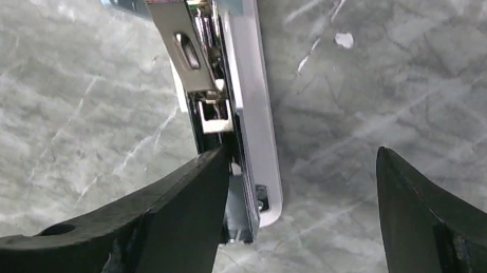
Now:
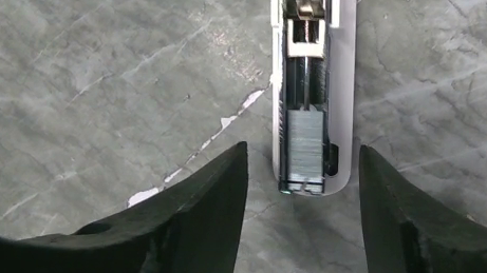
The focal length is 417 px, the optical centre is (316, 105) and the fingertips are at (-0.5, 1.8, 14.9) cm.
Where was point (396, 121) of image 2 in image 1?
[369, 153]
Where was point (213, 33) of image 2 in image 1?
[182, 118]
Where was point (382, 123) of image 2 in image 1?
[357, 157]
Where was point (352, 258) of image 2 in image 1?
[362, 266]
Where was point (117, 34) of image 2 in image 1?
[96, 139]
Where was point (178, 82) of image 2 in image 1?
[166, 166]
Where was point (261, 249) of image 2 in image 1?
out of view
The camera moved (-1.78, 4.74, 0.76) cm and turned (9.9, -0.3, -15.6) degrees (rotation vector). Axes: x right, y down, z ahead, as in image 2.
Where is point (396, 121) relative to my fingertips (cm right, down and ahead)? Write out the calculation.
Same point in image 1: (369, 153)
Lens distortion: small
With the camera's turn undone = (369, 153) rotated by (-9.9, 0.3, 15.6) degrees = (348, 241)
Parallax in y = 241 − 121 = 120 px
Pixels from centre = 241 − 105 = 136 px
Depth = (focal length × move down − pixels from centre × move ahead) ÷ parallax = (417 × 4.74 − 136 × 0.76) ÷ 120 = (1976.58 − 103.36) ÷ 120 = 1873.22 ÷ 120 = 15.6 cm
Right of the camera = (x − centre x) × depth ÷ focal length = (396 − 316) × 15.6 ÷ 417 = 3.0 cm
Down from the camera = (y − centre y) × depth ÷ focal length = (121 − 105) × 15.6 ÷ 417 = 0.6 cm
Offset = (right, down, depth) − fingertips = (3.0, 0.6, 15.6) − (-0.5, 1.8, 14.9) = (3.5, -1.2, 0.7) cm
Would closing now pinch that exact spot? maybe
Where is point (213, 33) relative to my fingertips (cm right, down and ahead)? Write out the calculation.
Same point in image 1: (182, 118)
Lens distortion: small
With the camera's turn undone = (182, 118) rotated by (-9.9, 0.3, 15.6) degrees = (174, 153)
Parallax in y = 153 − 33 = 120 px
Pixels from centre = 153 − 105 = 48 px
Depth = (focal length × move down − pixels from centre × move ahead) ÷ parallax = (417 × 4.74 − 48 × 0.76) ÷ 120 = (1976.58 − 36.48) ÷ 120 = 1940.1 ÷ 120 = 16.2 cm
Right of the camera = (x − centre x) × depth ÷ focal length = (213 − 316) × 16.2 ÷ 417 = -4.0 cm
Down from the camera = (y − centre y) × depth ÷ focal length = (33 − 105) × 16.2 ÷ 417 = -2.8 cm
Offset = (right, down, depth) − fingertips = (-4.0, -2.8, 16.2) − (-0.5, 1.8, 14.9) = (-3.5, -4.6, 1.3) cm
Would closing now pinch that exact spot? no
